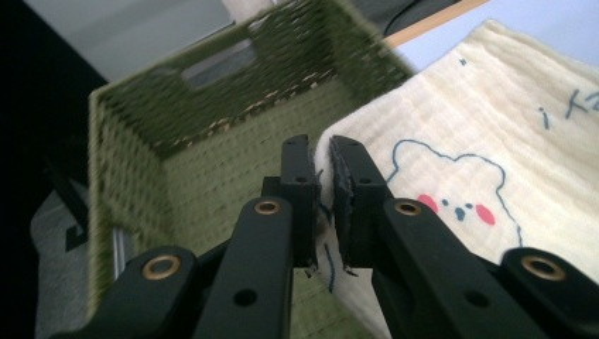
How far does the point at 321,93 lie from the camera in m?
0.379

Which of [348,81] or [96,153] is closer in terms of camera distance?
[96,153]

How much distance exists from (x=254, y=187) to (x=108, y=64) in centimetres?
152.3

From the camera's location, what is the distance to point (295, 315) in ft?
0.843

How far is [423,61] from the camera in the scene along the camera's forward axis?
1.217 ft

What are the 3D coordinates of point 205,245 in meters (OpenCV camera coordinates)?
(-0.097, 0.078, 0.315)

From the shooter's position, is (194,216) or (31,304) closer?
(194,216)

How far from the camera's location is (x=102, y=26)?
1.341 meters

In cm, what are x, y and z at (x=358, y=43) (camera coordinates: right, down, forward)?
(5.4, -11.6, 28.1)

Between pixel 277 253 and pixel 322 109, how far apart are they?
0.320 metres

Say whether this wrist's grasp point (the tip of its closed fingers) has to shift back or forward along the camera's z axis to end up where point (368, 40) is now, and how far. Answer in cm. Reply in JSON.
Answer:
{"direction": "forward", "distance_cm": 15.2}

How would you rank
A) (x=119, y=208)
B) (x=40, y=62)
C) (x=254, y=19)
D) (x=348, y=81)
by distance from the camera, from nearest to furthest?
(x=119, y=208)
(x=254, y=19)
(x=348, y=81)
(x=40, y=62)

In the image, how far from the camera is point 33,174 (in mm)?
1131

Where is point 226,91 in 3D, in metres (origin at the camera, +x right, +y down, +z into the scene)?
(-0.084, -0.091, 0.355)

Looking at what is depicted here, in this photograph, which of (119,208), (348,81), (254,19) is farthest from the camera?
(348,81)

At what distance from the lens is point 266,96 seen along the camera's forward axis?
15.14 inches

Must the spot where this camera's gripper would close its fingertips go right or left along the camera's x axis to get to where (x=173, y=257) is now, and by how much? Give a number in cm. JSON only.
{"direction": "left", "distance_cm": 3.1}

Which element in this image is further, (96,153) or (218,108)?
(218,108)

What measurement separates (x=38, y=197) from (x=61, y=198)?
8.67 inches

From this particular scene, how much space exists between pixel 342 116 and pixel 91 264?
27.3cm

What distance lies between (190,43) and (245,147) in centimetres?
144.9

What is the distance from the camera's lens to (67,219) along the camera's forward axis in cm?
125.7

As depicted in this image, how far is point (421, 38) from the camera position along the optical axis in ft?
1.274

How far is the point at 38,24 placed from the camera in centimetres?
88.9

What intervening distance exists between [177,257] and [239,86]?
0.318 metres

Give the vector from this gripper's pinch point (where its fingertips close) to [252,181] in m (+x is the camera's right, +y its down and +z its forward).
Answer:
(-0.057, 0.018, 0.233)

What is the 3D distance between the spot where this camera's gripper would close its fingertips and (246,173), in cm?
24.9
